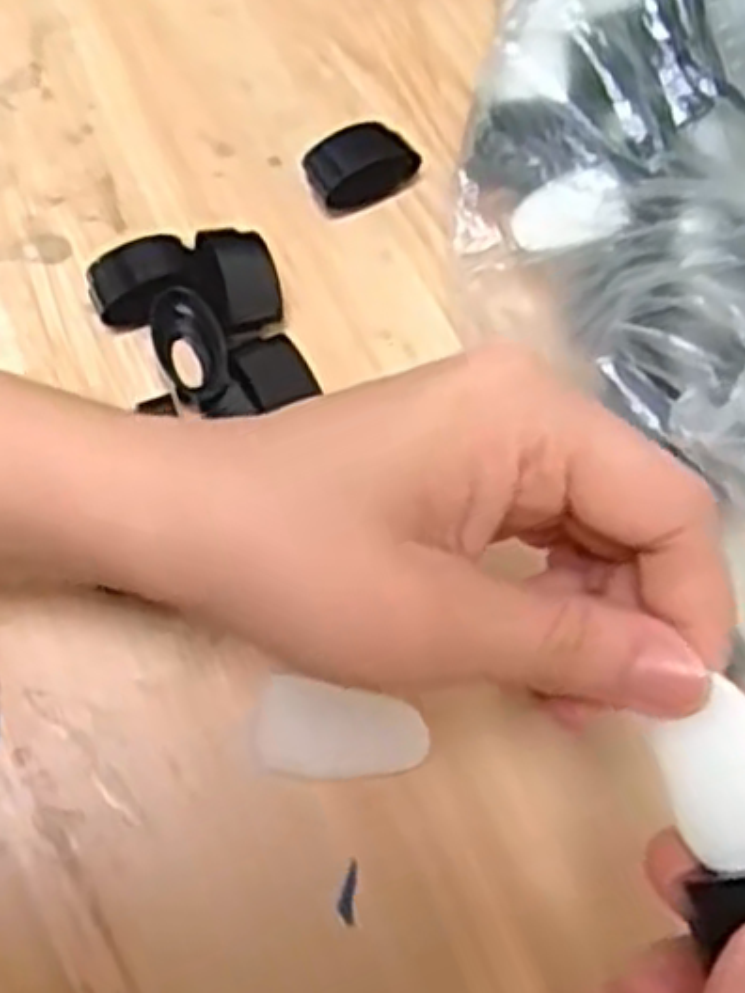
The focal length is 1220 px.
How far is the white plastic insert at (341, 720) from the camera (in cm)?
31.9
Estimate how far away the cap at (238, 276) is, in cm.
36.6
